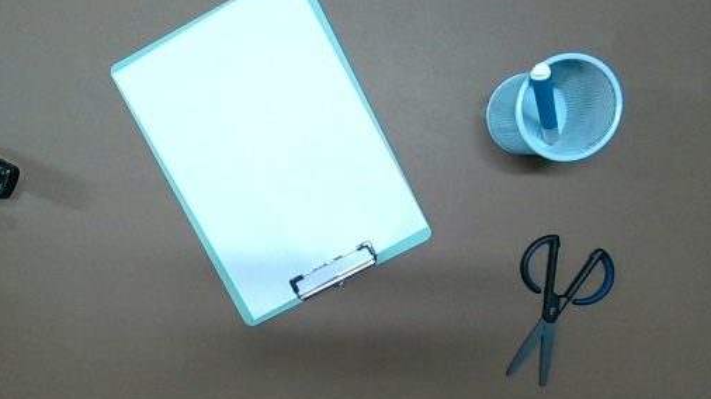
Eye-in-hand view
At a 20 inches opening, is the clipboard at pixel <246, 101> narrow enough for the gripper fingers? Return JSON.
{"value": true}

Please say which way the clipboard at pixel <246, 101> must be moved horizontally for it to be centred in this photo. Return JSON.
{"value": "right"}

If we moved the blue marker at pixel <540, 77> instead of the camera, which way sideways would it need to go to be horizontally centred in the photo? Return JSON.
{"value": "left"}

